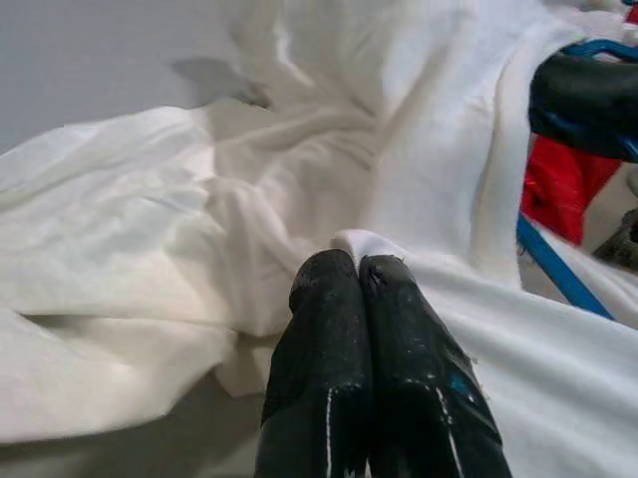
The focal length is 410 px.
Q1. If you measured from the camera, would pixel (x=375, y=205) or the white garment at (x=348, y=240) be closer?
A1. the white garment at (x=348, y=240)

